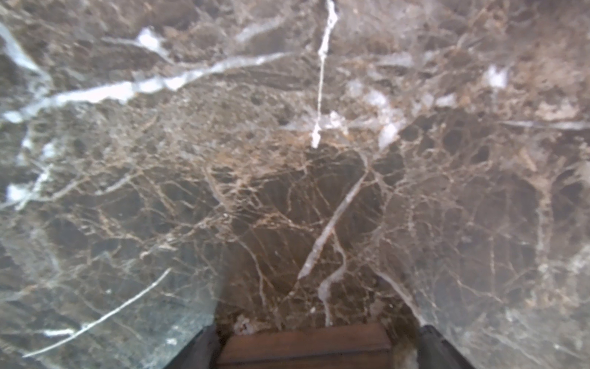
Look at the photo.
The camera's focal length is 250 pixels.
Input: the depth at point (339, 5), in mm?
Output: Around 91 mm.
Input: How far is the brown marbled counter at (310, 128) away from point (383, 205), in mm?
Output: Around 38 mm, point to point.
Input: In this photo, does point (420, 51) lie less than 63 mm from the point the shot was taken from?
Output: No
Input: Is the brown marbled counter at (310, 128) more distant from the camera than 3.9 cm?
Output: Yes
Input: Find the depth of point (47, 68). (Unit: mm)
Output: About 100 mm from the camera.
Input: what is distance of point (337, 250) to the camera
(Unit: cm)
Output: Depth: 9.4 cm.
